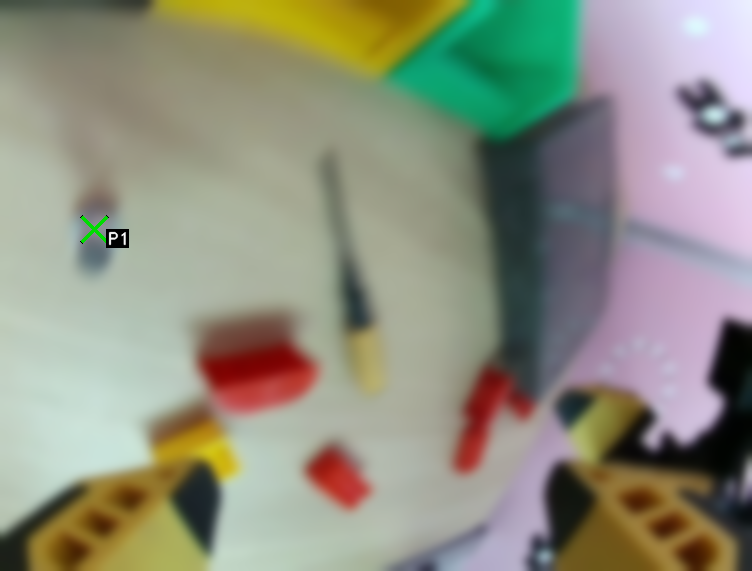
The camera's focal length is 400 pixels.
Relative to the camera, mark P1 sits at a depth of 129 millimetres.
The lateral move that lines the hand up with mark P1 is 120 millimetres to the left.
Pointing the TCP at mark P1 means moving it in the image up.
